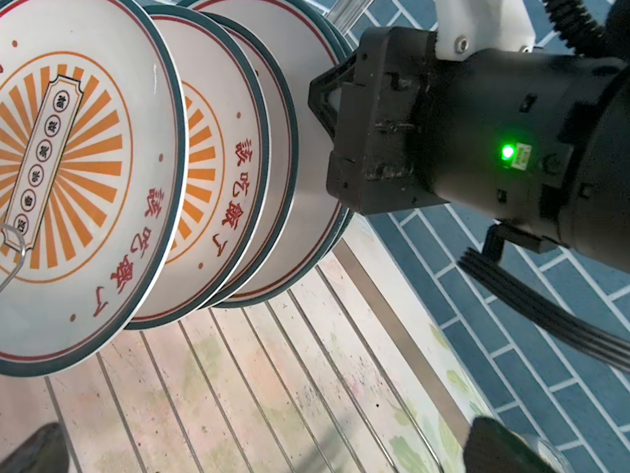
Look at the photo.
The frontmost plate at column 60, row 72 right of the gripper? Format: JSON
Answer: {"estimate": false}
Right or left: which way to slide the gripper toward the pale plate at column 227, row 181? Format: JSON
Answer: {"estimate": "left"}
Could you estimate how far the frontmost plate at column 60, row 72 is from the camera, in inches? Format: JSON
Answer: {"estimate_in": 8.6}
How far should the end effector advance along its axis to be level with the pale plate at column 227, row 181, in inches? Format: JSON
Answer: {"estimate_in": 5.7}
